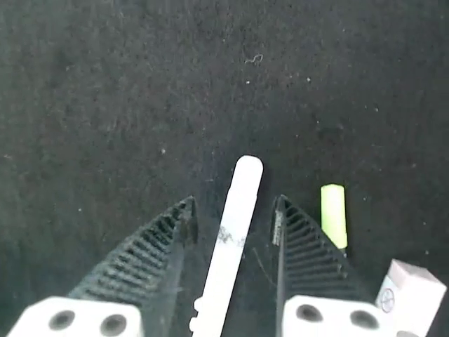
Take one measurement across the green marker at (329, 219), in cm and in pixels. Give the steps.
Real size ≈ 1.1 cm
Edge pixels: (320, 220), (345, 218)
Size in the image = √((345 - 320)² + (220 - 218)²) = 25 px
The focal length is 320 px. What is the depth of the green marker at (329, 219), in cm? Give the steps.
Distance = focal length · real size / size in the image = 320 · 1.1 / 25 = 14.1 cm
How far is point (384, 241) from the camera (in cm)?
14.6
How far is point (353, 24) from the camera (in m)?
0.135
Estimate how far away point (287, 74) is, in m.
0.139
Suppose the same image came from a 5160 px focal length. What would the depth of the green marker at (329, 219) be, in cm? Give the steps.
Distance = focal length · real size / size in the image = 5160 · 1.1 / 25 = 227.0 cm
